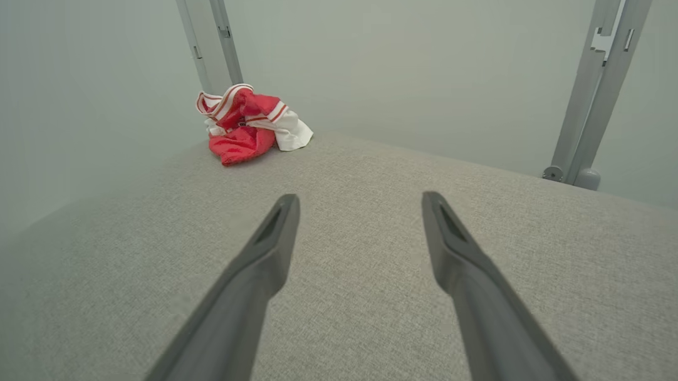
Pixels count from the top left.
camera range to the spot at pixel (581, 319) (cm):
20.0
the spot at pixel (447, 164) observed depth (cm):
39.7
camera-to-spot at pixel (198, 224) distance (cm):
33.4
depth at the spot at pixel (249, 36) (cm):
86.8
